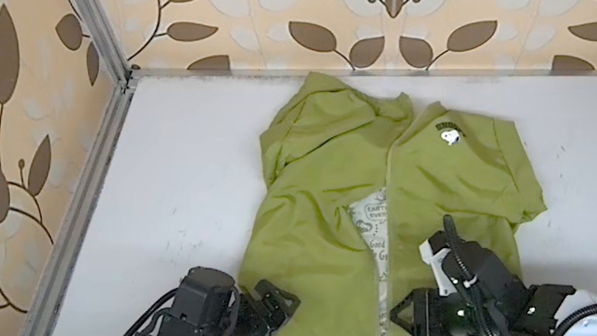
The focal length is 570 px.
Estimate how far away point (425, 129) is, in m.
0.992
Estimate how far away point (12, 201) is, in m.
0.900
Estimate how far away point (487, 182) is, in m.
0.979
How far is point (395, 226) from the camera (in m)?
0.999
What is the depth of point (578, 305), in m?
0.616
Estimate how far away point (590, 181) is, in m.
1.056
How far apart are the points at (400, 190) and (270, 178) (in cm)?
23.0
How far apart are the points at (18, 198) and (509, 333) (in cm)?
77.9
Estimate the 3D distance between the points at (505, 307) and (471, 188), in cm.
32.2
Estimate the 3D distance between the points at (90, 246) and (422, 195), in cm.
58.3
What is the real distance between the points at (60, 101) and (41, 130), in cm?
7.8
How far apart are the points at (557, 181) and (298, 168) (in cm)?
48.0
